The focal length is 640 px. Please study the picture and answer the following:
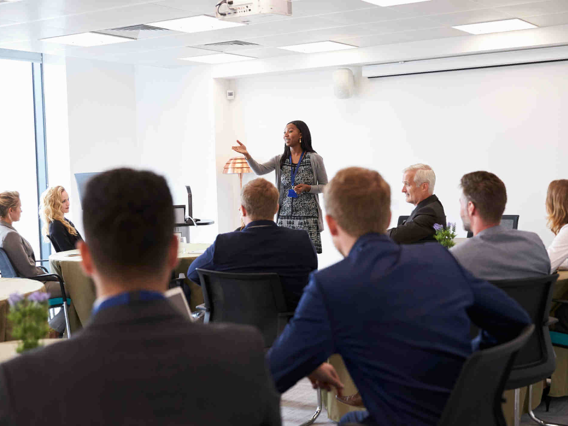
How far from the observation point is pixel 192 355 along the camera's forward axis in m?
1.06

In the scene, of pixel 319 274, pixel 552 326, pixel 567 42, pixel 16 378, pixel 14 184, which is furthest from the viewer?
pixel 14 184

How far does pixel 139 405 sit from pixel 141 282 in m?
0.22

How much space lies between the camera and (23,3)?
17.3 ft

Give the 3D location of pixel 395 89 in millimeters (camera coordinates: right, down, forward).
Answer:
(1458, -1614, 8379)

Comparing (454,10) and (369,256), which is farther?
(454,10)

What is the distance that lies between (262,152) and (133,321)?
8.48 m

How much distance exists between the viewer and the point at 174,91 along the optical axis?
31.4 feet

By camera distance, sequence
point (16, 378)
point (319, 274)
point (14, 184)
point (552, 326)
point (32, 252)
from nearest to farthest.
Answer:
point (16, 378) < point (319, 274) < point (552, 326) < point (32, 252) < point (14, 184)

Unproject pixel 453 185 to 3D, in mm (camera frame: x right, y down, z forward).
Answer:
(2130, -342, 8014)

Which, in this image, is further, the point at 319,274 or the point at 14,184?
the point at 14,184

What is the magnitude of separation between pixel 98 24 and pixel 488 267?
488 cm

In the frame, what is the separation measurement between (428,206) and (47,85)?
21.2 ft

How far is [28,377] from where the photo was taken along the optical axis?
39.6 inches

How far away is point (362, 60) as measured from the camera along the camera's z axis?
825 centimetres

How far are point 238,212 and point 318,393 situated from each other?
6109 millimetres

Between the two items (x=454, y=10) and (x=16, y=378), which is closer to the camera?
(x=16, y=378)

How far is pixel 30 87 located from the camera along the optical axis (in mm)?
8788

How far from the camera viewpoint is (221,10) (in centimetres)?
483

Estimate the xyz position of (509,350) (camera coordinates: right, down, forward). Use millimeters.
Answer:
(526, 322, 1491)

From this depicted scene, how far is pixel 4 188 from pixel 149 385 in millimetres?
8206

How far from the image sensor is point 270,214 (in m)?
3.31

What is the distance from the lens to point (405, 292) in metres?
1.55
